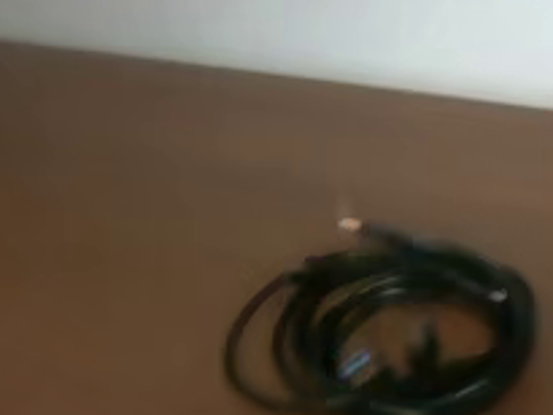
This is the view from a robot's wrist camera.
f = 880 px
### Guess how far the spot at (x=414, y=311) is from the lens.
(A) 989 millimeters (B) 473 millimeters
B

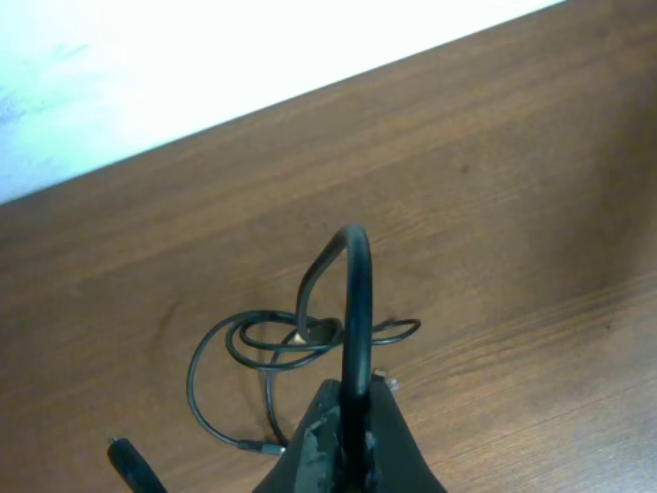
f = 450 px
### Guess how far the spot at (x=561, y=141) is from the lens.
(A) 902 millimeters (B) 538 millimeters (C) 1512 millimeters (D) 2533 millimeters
B

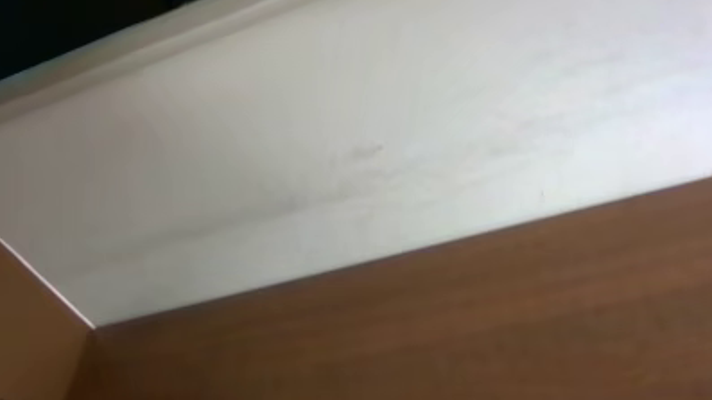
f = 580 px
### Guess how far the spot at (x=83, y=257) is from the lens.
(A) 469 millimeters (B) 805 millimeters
B

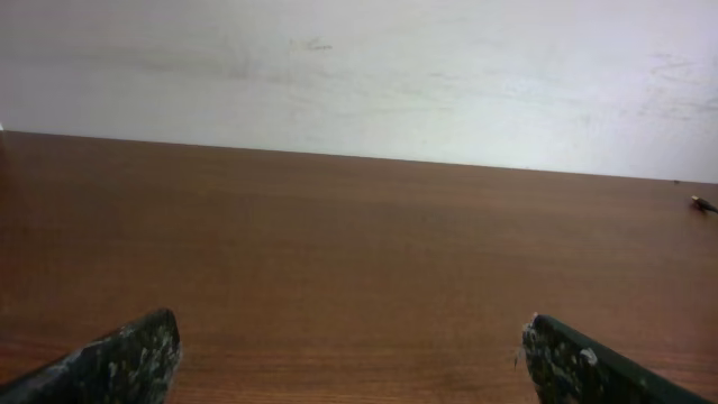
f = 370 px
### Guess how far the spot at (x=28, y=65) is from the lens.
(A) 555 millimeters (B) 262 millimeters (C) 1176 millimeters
A

